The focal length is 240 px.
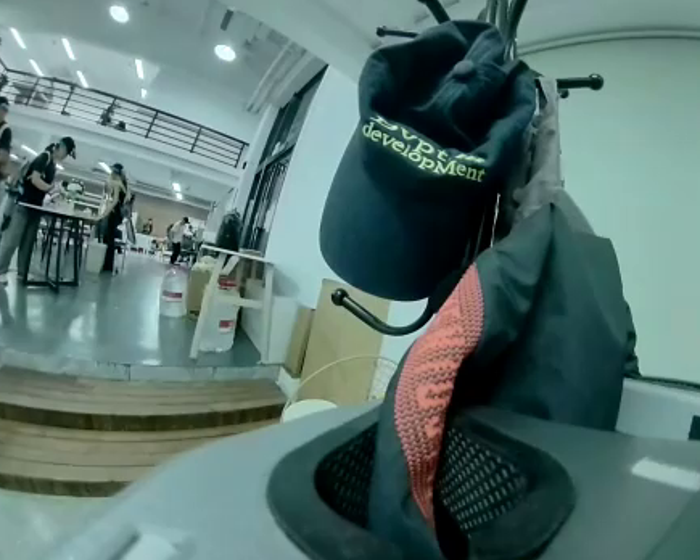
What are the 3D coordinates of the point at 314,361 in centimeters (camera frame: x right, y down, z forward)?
(-23.3, 50.6, 151.6)

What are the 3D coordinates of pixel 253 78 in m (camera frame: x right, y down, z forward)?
(-2.422, -4.464, 4.599)

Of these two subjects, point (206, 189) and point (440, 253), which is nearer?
point (440, 253)

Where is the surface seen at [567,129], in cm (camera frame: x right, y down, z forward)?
(93.4, -70.6, 70.4)

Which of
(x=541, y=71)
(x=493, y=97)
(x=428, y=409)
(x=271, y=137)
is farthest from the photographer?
(x=271, y=137)

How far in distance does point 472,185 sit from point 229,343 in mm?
2127

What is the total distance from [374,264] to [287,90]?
623.7cm

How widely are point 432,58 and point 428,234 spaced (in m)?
0.140

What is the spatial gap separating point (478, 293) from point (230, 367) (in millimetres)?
1885

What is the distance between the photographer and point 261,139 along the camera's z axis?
5103mm

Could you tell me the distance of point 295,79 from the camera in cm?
427.7

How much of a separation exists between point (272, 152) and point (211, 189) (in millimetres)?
2111

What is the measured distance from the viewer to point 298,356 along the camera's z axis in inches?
65.07

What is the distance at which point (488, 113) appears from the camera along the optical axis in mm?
138

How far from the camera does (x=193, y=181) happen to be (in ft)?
17.665

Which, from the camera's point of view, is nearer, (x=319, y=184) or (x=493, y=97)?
(x=493, y=97)

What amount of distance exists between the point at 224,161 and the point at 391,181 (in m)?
6.859

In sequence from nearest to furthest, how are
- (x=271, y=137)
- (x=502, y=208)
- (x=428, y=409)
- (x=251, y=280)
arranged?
1. (x=428, y=409)
2. (x=502, y=208)
3. (x=251, y=280)
4. (x=271, y=137)

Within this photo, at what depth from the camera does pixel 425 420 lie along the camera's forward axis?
0.065 meters

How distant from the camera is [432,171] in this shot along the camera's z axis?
133mm

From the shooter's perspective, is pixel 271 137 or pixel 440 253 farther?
pixel 271 137

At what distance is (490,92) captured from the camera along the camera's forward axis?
132mm

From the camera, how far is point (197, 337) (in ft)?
5.187
